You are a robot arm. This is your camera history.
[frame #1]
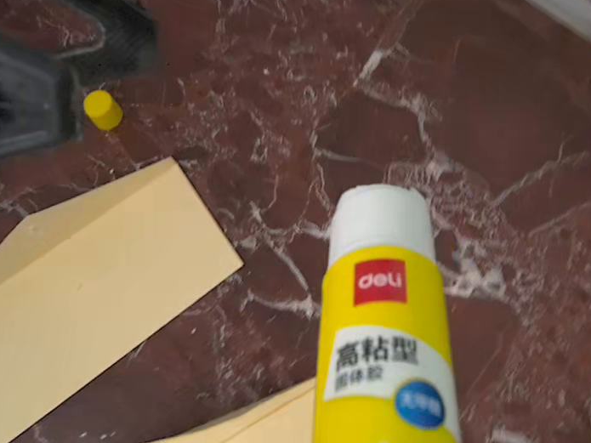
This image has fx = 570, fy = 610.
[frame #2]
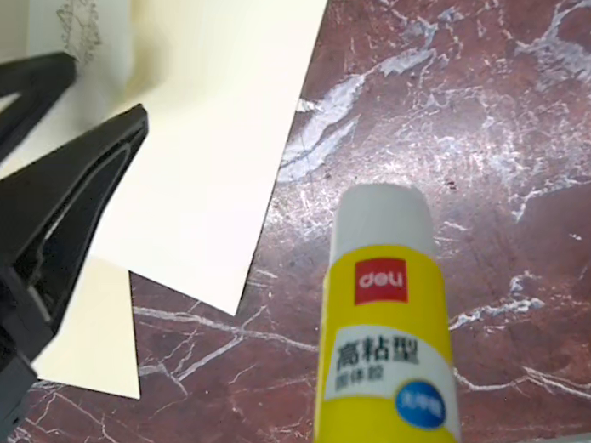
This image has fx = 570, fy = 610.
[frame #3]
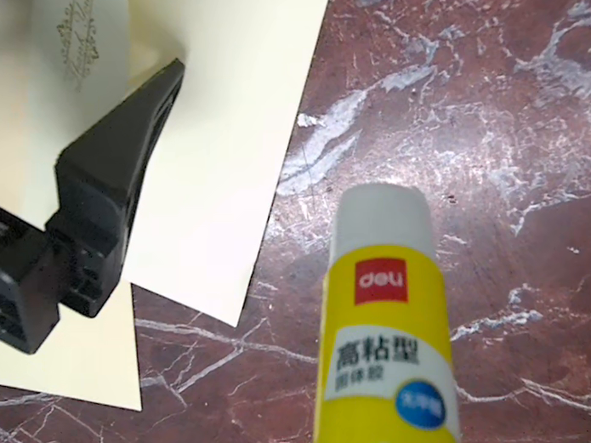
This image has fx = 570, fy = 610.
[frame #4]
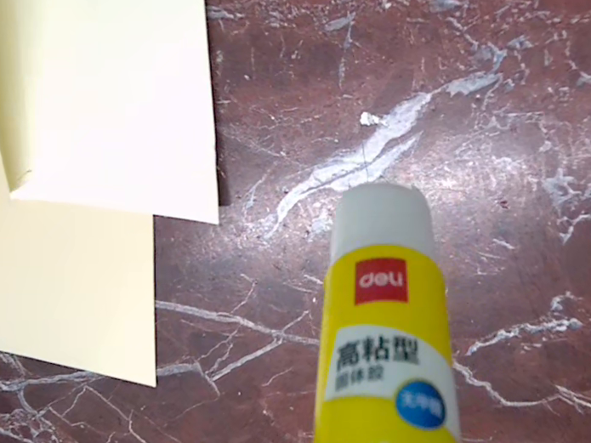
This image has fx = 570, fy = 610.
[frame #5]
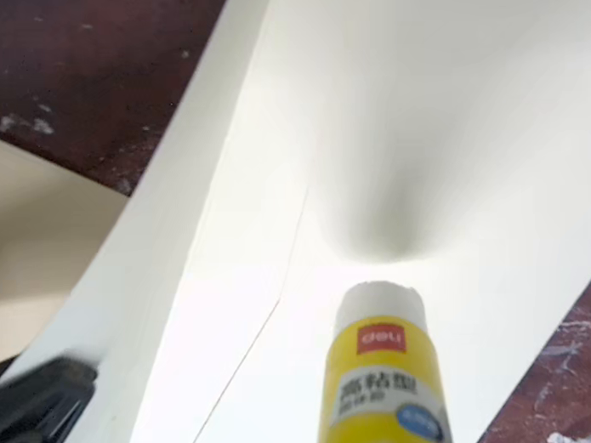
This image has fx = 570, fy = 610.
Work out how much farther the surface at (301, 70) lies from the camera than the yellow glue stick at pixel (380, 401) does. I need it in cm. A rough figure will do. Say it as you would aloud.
Four centimetres
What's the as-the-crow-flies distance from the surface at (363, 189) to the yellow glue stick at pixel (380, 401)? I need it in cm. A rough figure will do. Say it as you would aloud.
Seven centimetres
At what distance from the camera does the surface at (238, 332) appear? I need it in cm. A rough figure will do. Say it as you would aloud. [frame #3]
Thirty-one centimetres
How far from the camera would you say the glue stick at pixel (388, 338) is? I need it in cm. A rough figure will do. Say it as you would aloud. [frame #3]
Ten centimetres
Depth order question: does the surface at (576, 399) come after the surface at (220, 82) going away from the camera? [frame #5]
Yes
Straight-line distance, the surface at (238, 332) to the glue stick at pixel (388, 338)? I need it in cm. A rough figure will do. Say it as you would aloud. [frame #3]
Twenty-one centimetres
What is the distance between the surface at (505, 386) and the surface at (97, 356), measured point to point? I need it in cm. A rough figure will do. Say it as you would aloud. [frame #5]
Twelve centimetres
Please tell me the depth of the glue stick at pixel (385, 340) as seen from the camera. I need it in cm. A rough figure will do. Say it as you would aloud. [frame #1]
Ten centimetres
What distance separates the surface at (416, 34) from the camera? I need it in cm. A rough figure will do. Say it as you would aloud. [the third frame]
Twenty-one centimetres
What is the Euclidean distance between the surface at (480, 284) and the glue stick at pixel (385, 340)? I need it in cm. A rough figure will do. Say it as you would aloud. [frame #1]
Forty centimetres
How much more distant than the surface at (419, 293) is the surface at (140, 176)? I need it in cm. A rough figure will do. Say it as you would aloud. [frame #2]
Sixteen centimetres
